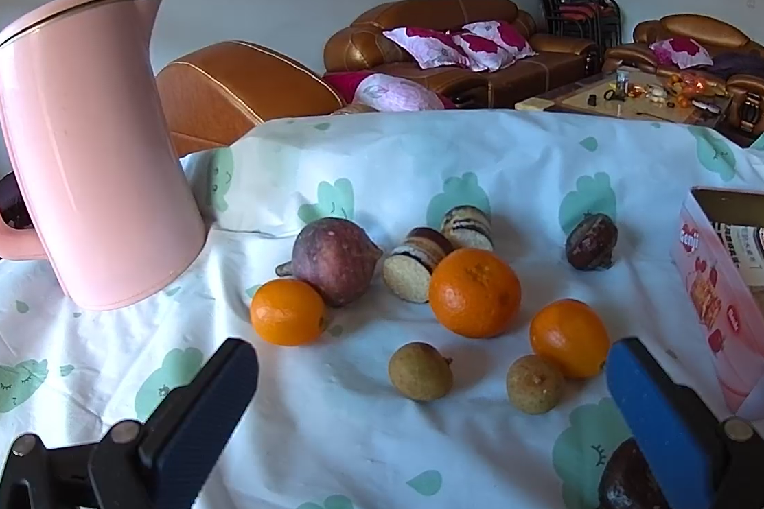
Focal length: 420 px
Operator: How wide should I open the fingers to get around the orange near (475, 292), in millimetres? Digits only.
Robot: 45
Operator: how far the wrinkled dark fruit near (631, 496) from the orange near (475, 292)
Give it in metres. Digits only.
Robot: 0.118
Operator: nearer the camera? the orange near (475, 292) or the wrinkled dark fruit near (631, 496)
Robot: wrinkled dark fruit
